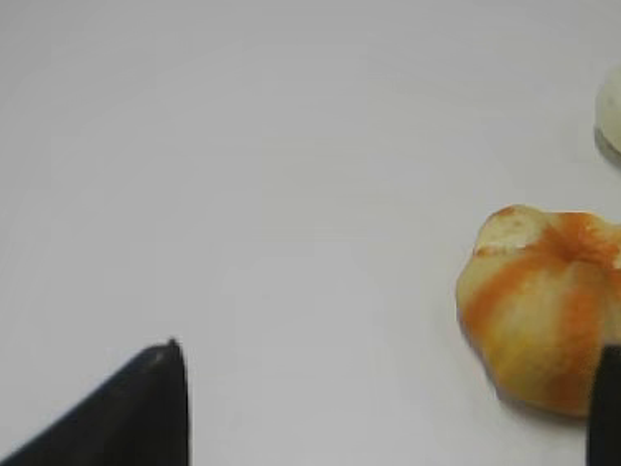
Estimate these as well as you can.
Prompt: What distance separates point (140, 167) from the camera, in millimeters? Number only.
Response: 432

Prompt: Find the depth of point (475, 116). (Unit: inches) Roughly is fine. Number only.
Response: 17

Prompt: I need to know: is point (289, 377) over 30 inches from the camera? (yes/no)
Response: No.

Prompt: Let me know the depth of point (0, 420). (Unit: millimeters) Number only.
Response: 360

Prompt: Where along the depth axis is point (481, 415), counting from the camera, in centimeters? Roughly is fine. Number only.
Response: 33

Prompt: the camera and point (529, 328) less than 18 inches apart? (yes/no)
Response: Yes.

